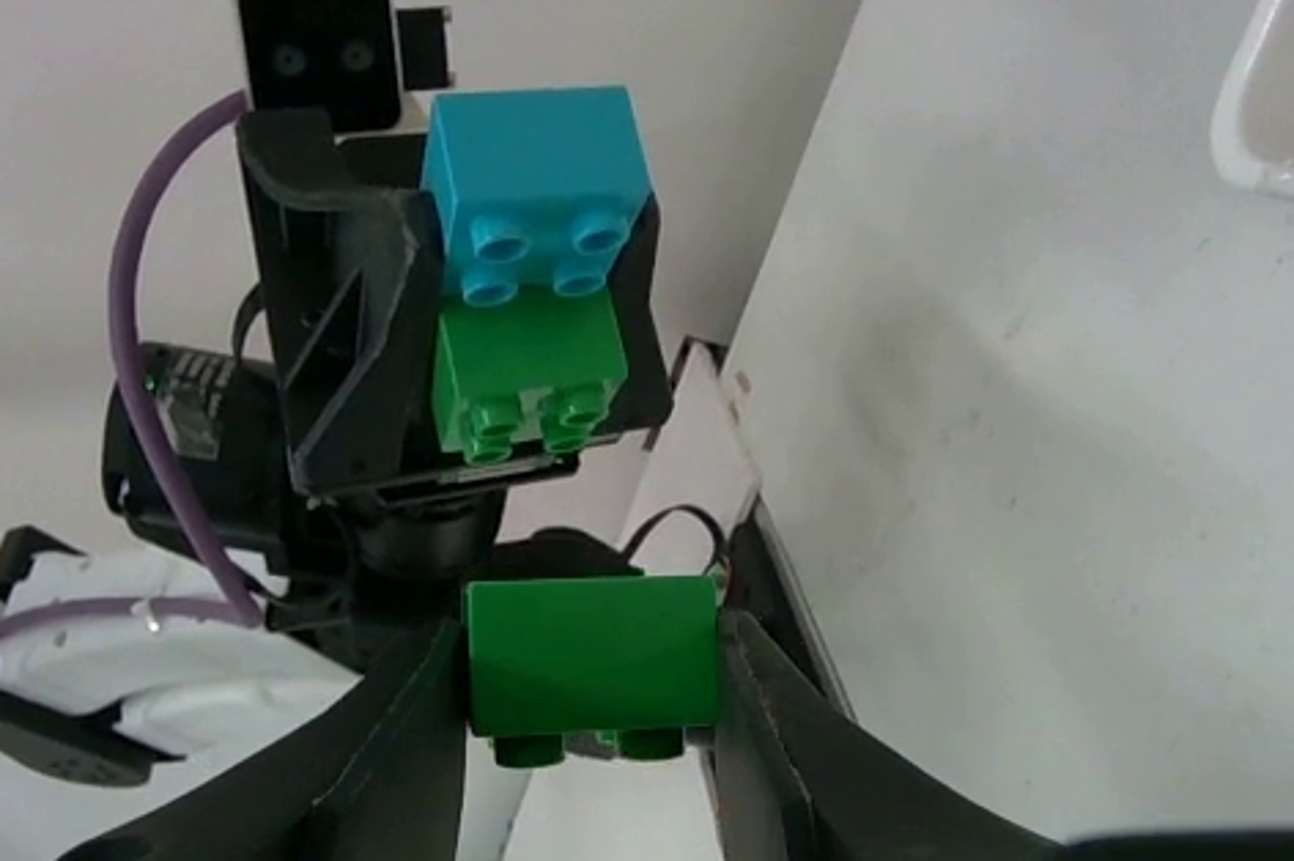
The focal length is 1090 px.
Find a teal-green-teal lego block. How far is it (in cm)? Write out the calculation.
Pixel: (533, 366)
Opposite edges: (518, 295), (537, 440)
Span in pixels = √((537 − 518)² + (440 − 295)²) = 146 px
Actual span ≈ 2.8 cm
Distance = focal length × actual span / span in pixels = 1090 × 2.8 / 146 = 20.9 cm
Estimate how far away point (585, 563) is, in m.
0.45
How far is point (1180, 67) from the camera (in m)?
0.32
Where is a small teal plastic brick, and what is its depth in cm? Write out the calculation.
Pixel: (538, 179)
Opposite edges: (438, 201), (651, 190)
Span in pixels = √((651 − 438)² + (201 − 190)²) = 213 px
Actual span ≈ 3.3 cm
Distance = focal length × actual span / span in pixels = 1090 × 3.3 / 213 = 16.9 cm
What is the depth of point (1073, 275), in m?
0.35
